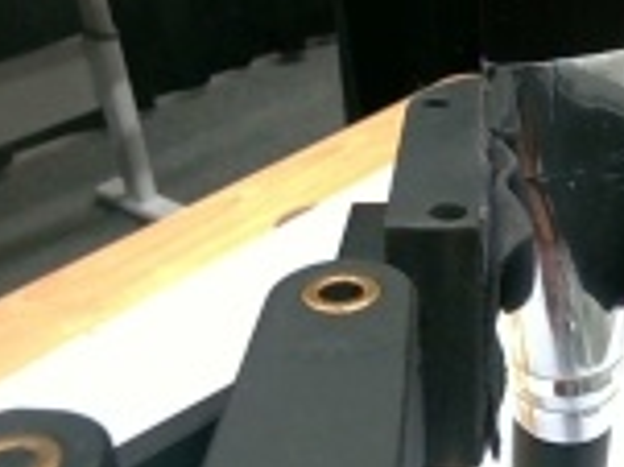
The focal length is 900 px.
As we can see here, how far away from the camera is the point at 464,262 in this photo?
8.2 cm

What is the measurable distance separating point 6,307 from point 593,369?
0.44 m

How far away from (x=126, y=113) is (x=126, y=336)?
1.50 meters

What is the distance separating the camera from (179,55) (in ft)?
8.00

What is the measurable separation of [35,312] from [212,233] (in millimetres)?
101

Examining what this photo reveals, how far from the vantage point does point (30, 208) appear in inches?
82.57

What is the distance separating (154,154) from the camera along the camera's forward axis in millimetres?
2229

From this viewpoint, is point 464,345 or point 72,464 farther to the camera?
point 464,345

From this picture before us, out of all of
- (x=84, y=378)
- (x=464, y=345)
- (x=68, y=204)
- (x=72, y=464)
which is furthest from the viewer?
(x=68, y=204)

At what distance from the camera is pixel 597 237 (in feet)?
0.31

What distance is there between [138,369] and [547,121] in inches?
13.30

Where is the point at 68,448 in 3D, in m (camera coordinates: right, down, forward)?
(-0.016, 0.014, 0.066)

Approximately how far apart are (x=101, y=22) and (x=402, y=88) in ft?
1.97

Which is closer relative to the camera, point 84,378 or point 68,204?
point 84,378

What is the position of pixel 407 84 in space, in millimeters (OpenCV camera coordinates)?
(170, -263, 1577)

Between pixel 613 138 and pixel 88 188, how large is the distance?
2131 millimetres

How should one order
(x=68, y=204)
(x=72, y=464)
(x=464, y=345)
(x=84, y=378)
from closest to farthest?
(x=72, y=464) < (x=464, y=345) < (x=84, y=378) < (x=68, y=204)

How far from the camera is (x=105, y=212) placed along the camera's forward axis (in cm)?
203.5

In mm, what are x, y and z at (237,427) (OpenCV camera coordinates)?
(-5, 13, 63)

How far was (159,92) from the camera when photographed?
243.9cm

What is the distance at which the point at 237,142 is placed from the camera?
223.9cm

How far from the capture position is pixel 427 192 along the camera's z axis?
0.287ft

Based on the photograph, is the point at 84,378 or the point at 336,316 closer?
the point at 336,316
